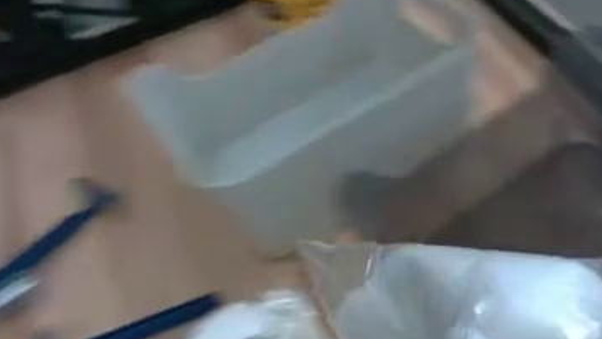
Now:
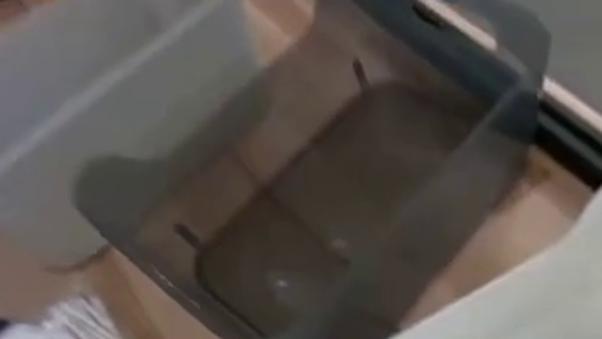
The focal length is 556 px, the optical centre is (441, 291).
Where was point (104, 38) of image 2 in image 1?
[325, 63]
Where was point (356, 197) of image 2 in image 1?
[544, 240]
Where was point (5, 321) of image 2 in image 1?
[221, 296]
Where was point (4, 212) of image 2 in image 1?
[254, 203]
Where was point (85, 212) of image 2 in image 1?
[348, 216]
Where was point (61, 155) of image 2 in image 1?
[311, 162]
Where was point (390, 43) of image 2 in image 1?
[594, 107]
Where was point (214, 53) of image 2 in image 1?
[444, 94]
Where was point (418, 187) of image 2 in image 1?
out of view
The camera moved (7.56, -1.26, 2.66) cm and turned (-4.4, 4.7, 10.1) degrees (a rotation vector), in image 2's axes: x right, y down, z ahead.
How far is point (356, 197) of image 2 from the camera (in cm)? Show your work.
Same point in image 1: (544, 240)
Lens distortion: small
With the camera's turn undone = (544, 240) rotated by (4.4, -4.7, -10.1) degrees = (484, 184)
Parallax in x = 484 - 356 = 128 px
Pixels from centre = 484 - 441 = 43 px
Depth = (focal length * move right - pixels from centre * move ahead) / parallax = (556 * 7.56 - 43 * 2.66) / 128 = (4203.36 - 114.38) / 128 = 4088.98 / 128 = 31.9 cm
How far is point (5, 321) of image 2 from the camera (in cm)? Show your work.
Same point in image 1: (221, 296)
Lens distortion: small
With the camera's turn undone = (221, 296) rotated by (4.4, -4.7, -10.1) degrees = (167, 297)
Parallax in x = 167 - 5 = 162 px
Pixels from centre = 167 - 441 = -274 px
Depth = (focal length * move right - pixels from centre * move ahead) / parallax = (556 * 7.56 - (-274) * 2.66) / 162 = (4203.36 - (-728.84)) / 162 = 4932.2 / 162 = 30.4 cm
